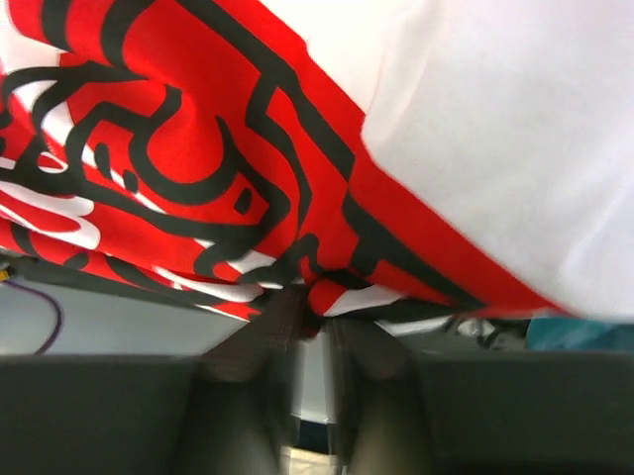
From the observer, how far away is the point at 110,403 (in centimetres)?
3.8

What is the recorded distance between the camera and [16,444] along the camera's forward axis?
0.096 feet

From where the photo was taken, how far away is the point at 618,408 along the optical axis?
2.9 centimetres

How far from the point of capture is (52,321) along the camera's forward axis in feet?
1.639

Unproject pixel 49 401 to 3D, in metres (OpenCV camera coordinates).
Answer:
(-0.023, 0.014, 0.033)

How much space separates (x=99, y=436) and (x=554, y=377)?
0.134ft

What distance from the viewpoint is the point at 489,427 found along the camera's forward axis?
3.9cm

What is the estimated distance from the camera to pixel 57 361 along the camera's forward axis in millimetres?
34

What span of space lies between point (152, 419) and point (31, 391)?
0.045 ft

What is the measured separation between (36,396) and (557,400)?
4.3 centimetres

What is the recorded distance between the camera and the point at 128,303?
17.83 inches

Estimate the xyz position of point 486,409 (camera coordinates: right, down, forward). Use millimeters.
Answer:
(18, 18, 40)

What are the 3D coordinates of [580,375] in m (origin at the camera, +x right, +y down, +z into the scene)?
(0.021, 0.011, 0.030)

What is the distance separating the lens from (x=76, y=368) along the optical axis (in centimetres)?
3.7

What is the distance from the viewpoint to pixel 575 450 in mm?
30
